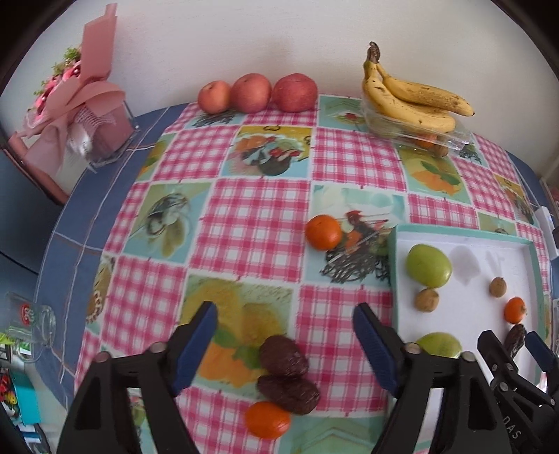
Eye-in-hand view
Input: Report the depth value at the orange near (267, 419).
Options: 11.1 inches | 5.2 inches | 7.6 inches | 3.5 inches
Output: 5.2 inches
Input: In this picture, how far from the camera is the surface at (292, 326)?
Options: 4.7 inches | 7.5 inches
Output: 7.5 inches
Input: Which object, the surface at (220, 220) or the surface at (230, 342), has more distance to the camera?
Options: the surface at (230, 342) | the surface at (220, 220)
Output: the surface at (220, 220)
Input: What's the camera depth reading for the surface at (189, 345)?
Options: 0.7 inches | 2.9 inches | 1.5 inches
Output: 2.9 inches
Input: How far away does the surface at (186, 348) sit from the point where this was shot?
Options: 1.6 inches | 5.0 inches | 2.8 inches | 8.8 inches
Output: 2.8 inches
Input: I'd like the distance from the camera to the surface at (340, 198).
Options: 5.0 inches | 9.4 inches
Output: 9.4 inches
